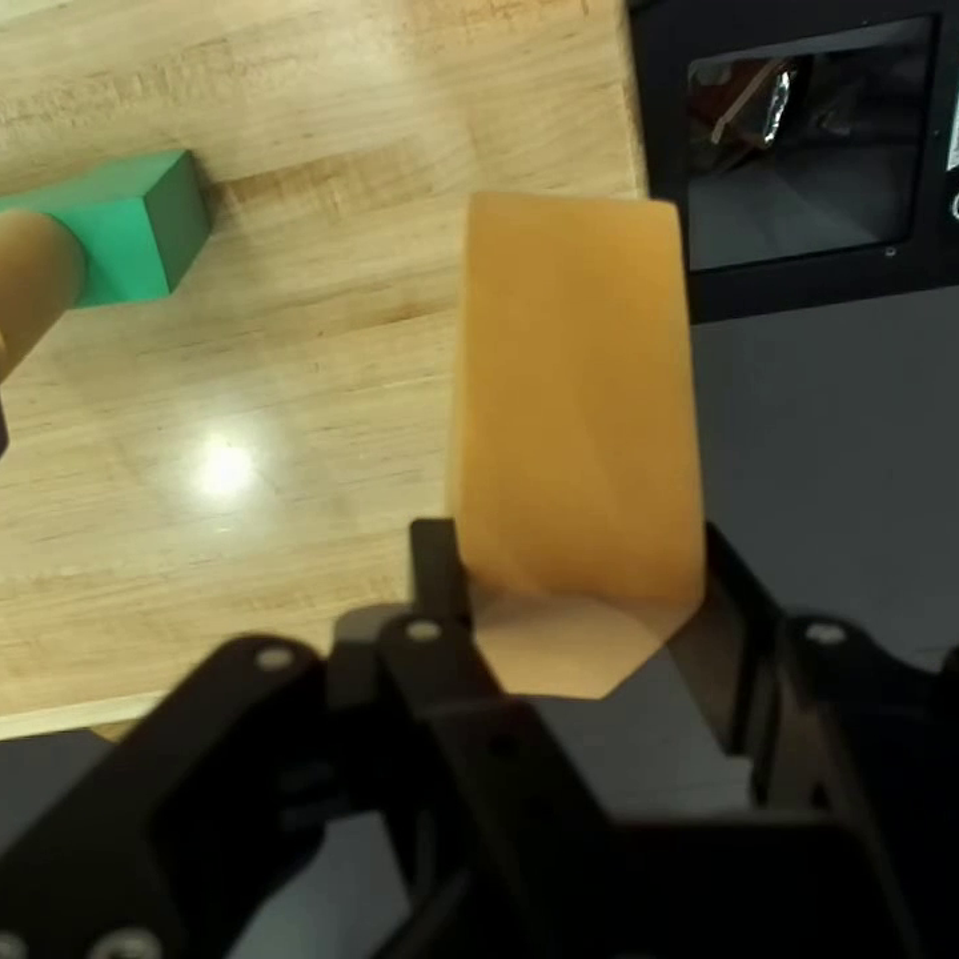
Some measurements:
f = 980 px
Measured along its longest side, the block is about 93 millimetres.
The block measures 40 millimetres across.
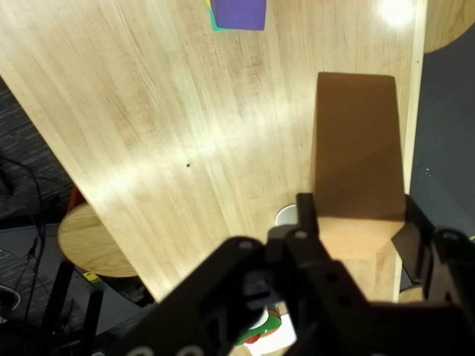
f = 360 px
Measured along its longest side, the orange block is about 94 millimetres.
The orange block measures 40 millimetres across.
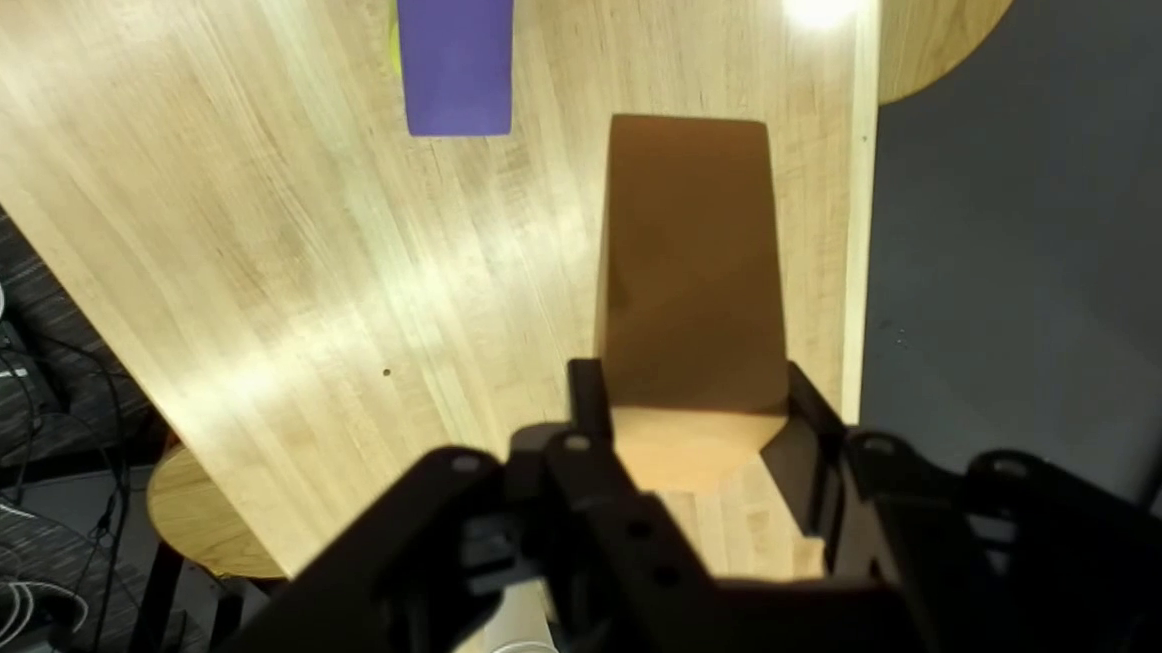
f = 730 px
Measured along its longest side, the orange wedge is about 93 millimetres.
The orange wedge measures 40 millimetres across.
